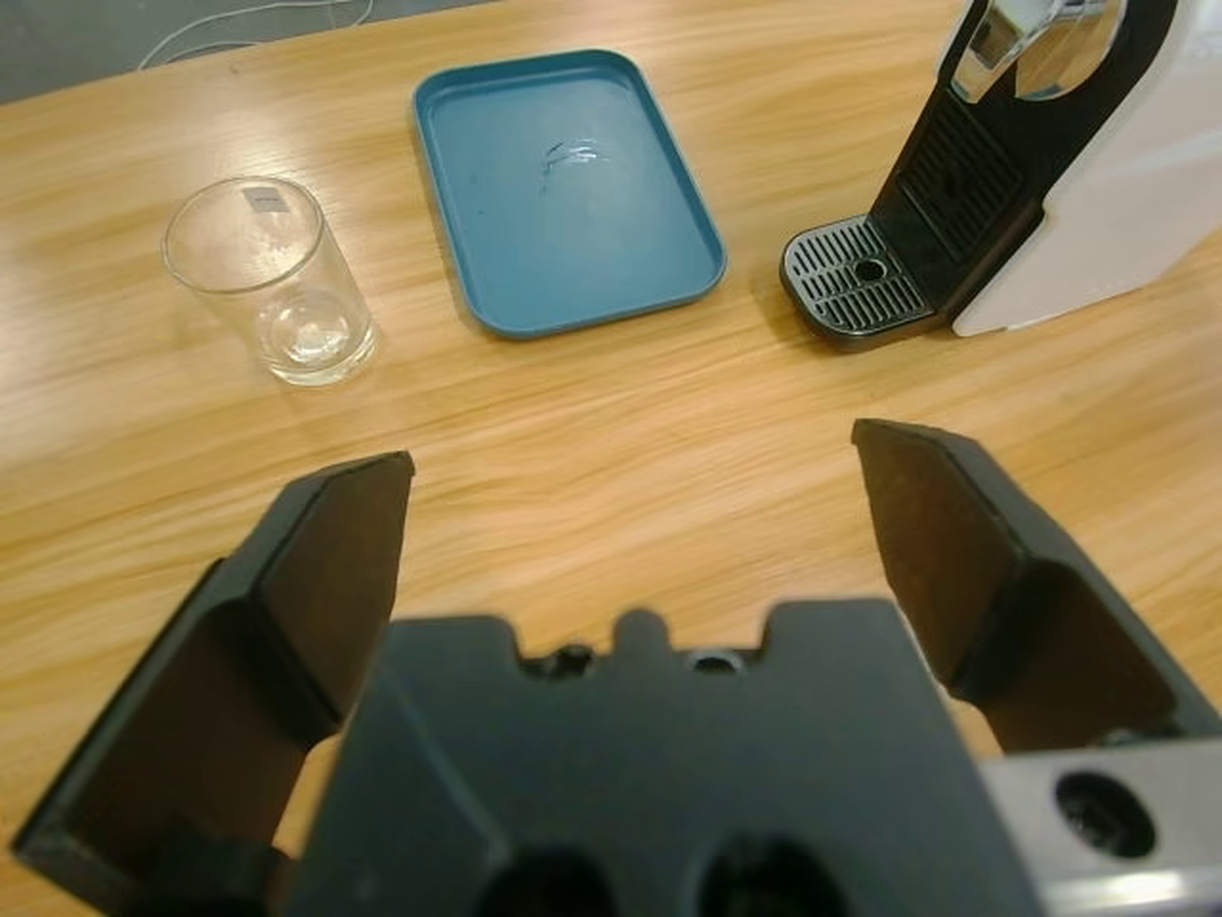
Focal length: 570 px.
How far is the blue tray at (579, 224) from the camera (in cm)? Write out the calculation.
Actual size ~ 17.2 cm
Edges: (443, 220), (681, 155)
Size in the image = sqrt((681 - 443)**2 + (220 - 155)**2) = 247 px
Distance from the camera = focal length * actual size / size in the image = 570 * 17.2 / 247 = 39.7 cm
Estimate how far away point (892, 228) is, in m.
0.35
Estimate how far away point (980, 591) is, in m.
0.08
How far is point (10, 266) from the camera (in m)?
0.34
